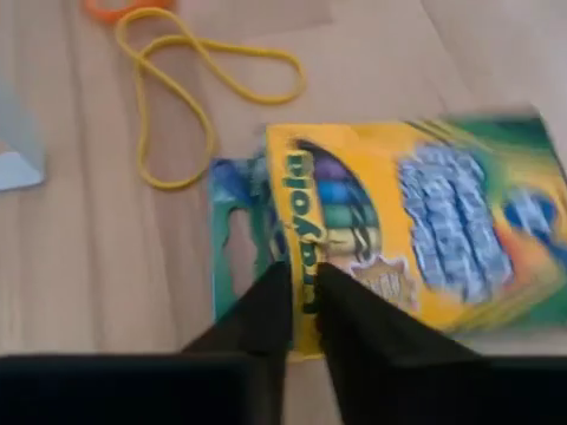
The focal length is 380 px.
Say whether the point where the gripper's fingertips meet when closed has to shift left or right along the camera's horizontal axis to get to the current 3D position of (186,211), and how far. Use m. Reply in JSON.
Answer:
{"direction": "left", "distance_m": 0.040}

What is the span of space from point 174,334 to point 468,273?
0.09 meters

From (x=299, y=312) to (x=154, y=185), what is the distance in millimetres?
73

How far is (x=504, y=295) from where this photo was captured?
10.7 centimetres

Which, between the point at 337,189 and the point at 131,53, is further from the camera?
the point at 131,53

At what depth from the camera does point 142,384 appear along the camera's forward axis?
3.4 cm

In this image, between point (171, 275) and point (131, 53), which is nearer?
point (171, 275)

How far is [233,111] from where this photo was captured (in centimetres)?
15.2

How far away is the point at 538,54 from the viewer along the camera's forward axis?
0.18m

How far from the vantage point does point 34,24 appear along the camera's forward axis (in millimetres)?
158

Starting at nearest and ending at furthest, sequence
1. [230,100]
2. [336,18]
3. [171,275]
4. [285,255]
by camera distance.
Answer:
[285,255], [171,275], [230,100], [336,18]

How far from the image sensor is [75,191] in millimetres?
133

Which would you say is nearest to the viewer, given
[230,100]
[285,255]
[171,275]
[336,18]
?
[285,255]

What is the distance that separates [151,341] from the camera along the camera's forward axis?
11.7cm

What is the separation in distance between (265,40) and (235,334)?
0.14 m

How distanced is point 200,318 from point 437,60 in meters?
0.15

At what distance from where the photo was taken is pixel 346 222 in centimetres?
10.8

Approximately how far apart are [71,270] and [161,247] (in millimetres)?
30

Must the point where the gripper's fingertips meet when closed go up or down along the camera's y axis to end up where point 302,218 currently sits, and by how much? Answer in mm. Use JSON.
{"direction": "up", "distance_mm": 18}

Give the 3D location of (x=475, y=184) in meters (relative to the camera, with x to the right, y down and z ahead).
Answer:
(0.058, -0.008, 0.117)

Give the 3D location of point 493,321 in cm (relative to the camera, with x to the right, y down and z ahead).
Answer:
(5.7, 3.0, 10.6)

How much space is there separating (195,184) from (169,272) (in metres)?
0.03

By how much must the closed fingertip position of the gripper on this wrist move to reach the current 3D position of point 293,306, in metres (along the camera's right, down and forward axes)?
(-0.003, 0.004, -0.010)

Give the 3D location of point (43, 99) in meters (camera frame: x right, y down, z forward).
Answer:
(-0.094, -0.044, 0.145)

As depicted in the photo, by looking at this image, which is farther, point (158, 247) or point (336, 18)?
point (336, 18)

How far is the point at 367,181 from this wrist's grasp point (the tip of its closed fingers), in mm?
35

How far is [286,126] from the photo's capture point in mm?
119
